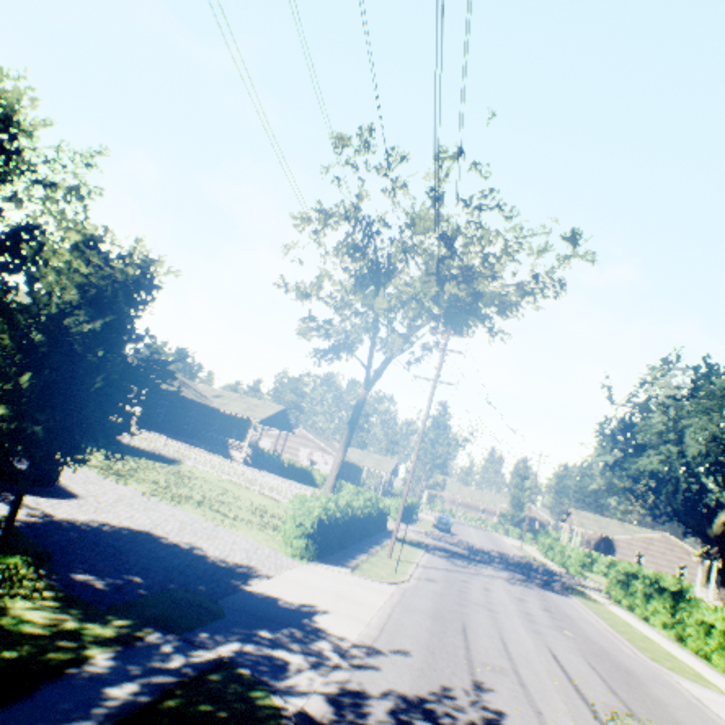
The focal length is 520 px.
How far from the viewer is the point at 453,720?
29.0 feet

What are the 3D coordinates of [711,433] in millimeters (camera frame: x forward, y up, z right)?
(22008, -3125, 15195)

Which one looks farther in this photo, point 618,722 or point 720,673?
point 720,673

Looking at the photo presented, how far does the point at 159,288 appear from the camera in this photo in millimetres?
9424

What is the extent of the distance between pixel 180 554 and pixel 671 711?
43.9ft

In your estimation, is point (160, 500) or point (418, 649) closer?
point (418, 649)

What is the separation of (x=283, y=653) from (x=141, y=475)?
56.2ft

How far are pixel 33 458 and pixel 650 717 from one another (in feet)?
47.0

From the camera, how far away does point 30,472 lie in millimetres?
9067

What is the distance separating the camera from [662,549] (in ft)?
209

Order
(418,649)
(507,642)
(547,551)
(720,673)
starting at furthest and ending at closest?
(547,551)
(720,673)
(507,642)
(418,649)

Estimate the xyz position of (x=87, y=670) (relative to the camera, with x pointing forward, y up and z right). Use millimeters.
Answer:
(7195, -4174, -3699)

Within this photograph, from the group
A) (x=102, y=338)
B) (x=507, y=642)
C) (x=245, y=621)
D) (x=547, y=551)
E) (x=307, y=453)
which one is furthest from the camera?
(x=307, y=453)

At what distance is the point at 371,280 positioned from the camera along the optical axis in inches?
1210

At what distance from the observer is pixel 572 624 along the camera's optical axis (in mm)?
21263

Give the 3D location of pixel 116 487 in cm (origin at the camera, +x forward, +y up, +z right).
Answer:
(1971, -466, -904)

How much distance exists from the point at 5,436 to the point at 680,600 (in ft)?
90.1

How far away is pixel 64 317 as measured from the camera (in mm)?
9013

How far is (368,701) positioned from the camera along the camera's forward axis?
872cm

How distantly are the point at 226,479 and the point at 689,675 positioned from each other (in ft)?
86.9

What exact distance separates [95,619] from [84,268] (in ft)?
19.1

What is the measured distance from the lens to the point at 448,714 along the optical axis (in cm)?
905

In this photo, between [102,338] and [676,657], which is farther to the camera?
[676,657]
